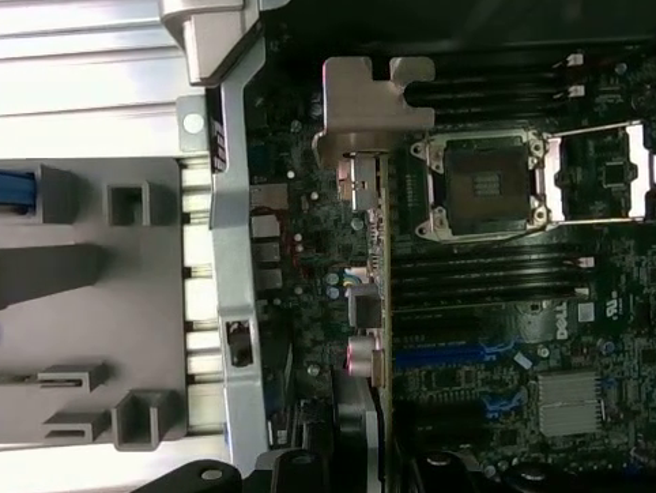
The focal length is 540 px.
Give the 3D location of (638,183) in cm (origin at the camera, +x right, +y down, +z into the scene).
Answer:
(19.1, -3.9, 32.7)

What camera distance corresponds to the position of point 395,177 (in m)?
0.37

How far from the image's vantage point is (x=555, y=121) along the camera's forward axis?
1.217 feet

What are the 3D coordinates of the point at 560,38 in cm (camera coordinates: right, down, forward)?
(15.4, -13.8, 35.7)

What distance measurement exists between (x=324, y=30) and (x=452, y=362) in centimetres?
23.4

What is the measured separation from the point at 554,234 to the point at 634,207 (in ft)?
0.19

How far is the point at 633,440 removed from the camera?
38.3 centimetres

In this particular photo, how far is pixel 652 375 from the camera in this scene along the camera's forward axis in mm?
381

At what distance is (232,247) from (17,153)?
0.26 meters

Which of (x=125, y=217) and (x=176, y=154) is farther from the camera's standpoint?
(x=176, y=154)

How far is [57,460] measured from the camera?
1.302 ft

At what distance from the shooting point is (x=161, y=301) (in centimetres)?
38.8

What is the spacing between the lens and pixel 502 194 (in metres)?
0.37

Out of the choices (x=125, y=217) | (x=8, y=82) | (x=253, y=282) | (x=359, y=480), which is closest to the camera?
(x=359, y=480)

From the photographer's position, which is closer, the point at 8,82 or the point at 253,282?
the point at 253,282

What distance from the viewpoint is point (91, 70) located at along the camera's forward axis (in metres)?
0.38

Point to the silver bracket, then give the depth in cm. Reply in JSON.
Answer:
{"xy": [364, 134], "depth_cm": 13.1}

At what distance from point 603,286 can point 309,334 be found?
21.2cm
